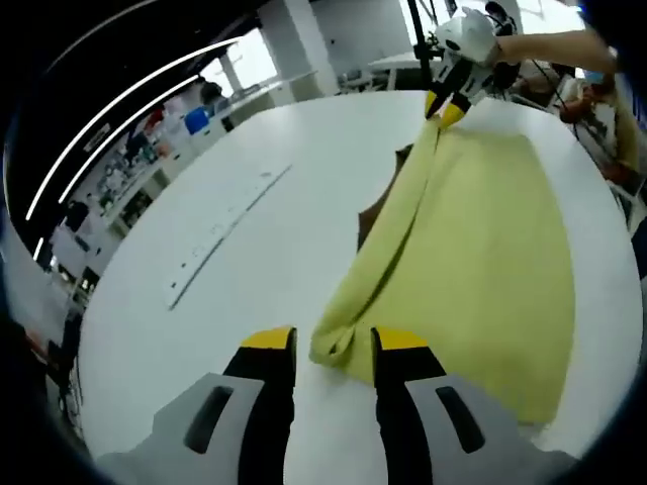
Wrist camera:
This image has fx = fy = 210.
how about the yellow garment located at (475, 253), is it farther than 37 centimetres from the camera No.
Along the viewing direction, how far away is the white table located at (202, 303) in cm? Around 20.5 centimetres.
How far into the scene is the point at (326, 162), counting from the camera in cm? Around 31.7 centimetres.
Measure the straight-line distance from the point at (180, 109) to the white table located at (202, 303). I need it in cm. Around 612.3 centimetres.
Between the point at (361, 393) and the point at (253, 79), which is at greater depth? The point at (253, 79).
